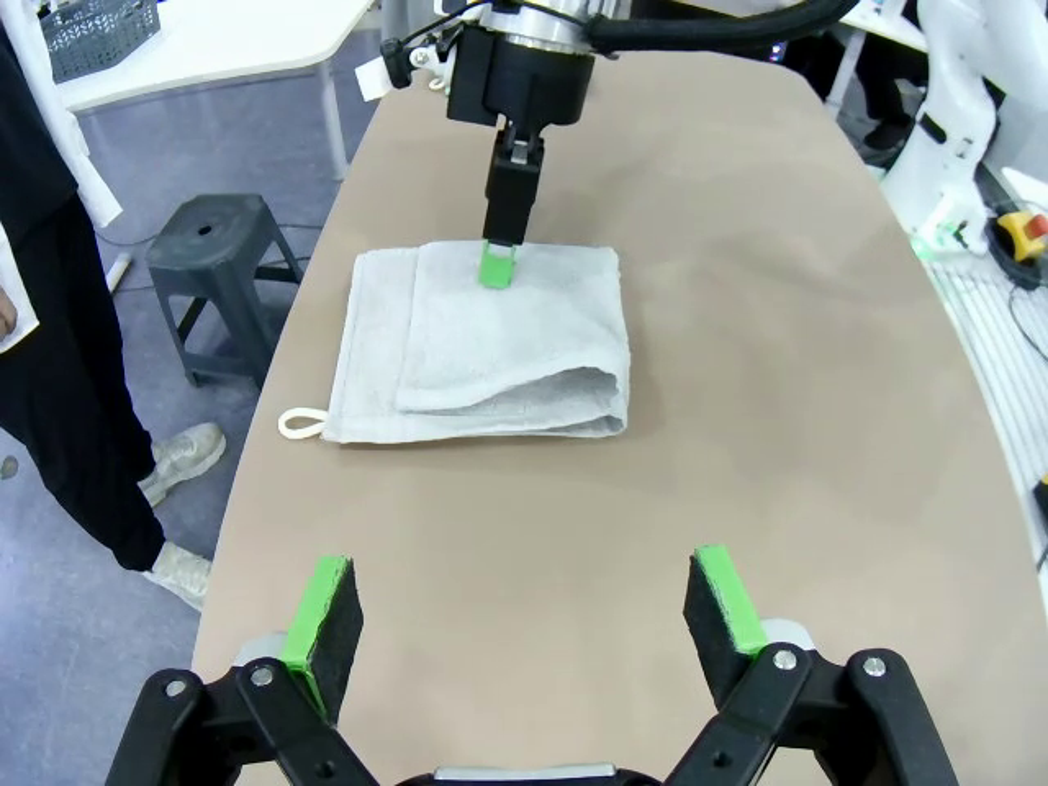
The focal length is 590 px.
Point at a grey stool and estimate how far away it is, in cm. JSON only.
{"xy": [221, 246], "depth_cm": 114.8}
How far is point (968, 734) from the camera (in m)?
0.265
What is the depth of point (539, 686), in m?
0.296
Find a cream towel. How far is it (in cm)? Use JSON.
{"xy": [493, 354], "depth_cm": 42.0}
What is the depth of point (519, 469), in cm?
37.1
